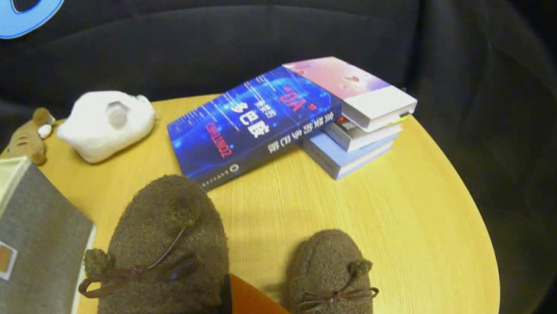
Checking: how far is the storage box at (21, 266) from my camera right now in millimeters?

123

Estimate the camera's range to the round wooden table at (426, 229). In millimeters, please.

322

Tell me the distance from the viewpoint to the white soft toy at (105, 123). In millimeters, please.

353

Tell which is farther away: point (316, 206) or point (60, 72).

point (60, 72)

how far away is the plush bear at (28, 137) from the camera in this shot
In millimeters, please.

375

Which one is closer to the lens, point (388, 279) or point (221, 15), in this image?

point (388, 279)

Compute the depth of point (411, 146) in camera coordinates. In millimeters, please.

462

I want to know how far point (250, 8) is from the camera. In millimeters, please.

516

